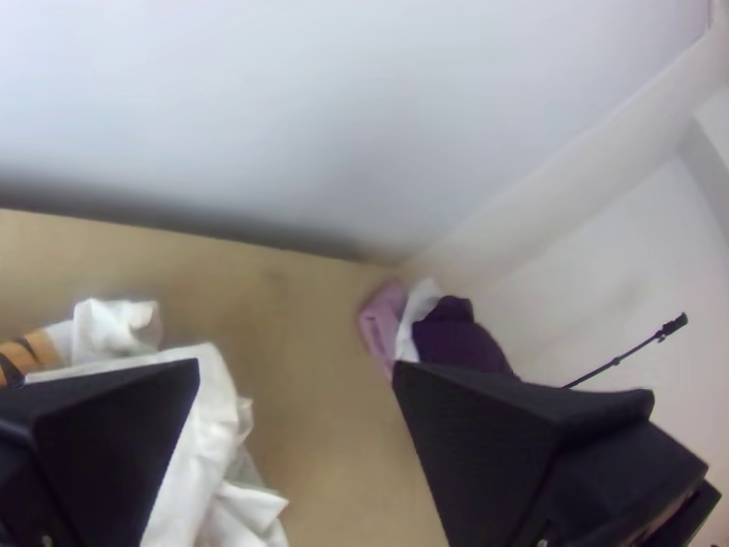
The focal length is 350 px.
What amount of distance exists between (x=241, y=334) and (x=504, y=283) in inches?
63.36

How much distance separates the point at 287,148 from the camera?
42.0cm

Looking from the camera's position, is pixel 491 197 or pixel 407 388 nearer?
pixel 407 388

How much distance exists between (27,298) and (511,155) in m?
0.814

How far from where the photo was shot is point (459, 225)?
899mm

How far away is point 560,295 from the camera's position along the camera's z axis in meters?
1.522

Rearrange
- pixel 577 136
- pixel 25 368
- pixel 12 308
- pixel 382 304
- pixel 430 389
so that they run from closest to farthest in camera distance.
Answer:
1. pixel 430 389
2. pixel 25 368
3. pixel 12 308
4. pixel 382 304
5. pixel 577 136

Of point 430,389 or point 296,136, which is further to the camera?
point 296,136

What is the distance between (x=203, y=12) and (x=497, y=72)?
16.12 inches

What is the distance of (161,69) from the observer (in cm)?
24.5

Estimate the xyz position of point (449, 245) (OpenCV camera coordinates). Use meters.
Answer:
(0.251, -0.081, 1.007)

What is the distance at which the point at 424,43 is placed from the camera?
0.350 metres

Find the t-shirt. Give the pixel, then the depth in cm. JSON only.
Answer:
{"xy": [186, 475], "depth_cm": 14.8}

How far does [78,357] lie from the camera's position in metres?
0.152

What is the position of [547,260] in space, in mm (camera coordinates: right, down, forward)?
(917, -65, 1569)

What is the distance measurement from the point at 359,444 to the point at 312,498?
0.094 meters

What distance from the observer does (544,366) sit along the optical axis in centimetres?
152.0

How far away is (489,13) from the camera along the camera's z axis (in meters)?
0.330
